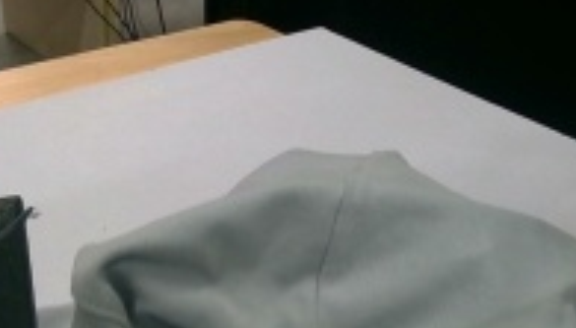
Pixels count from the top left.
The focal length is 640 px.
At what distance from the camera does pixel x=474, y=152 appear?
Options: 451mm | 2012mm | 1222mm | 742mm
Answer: 451mm
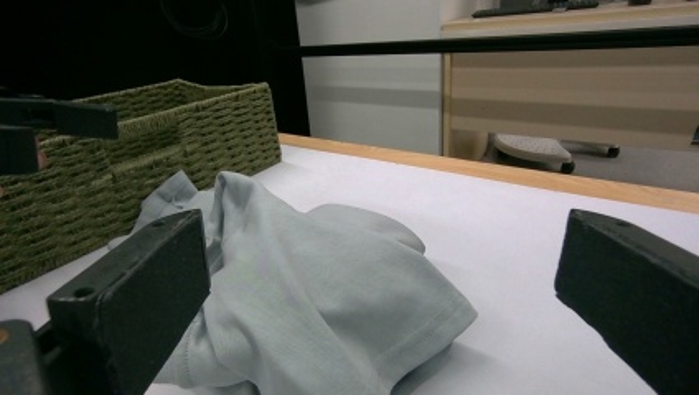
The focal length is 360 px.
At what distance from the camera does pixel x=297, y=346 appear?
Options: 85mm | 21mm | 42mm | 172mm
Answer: 172mm
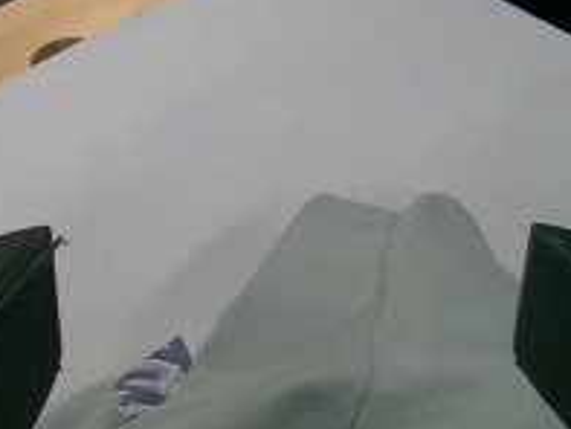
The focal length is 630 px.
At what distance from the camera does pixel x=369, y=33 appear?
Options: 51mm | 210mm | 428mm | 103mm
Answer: 428mm
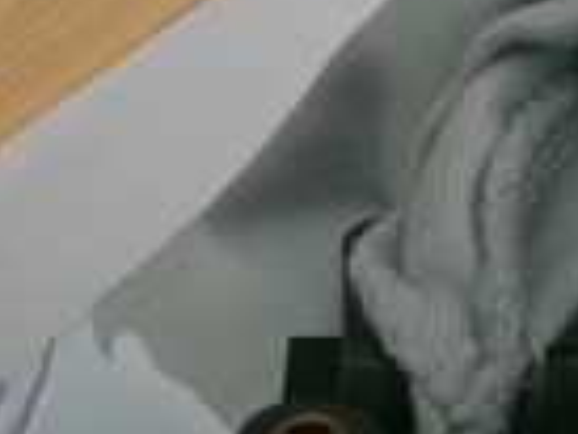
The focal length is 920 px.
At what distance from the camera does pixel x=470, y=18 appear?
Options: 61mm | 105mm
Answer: 105mm
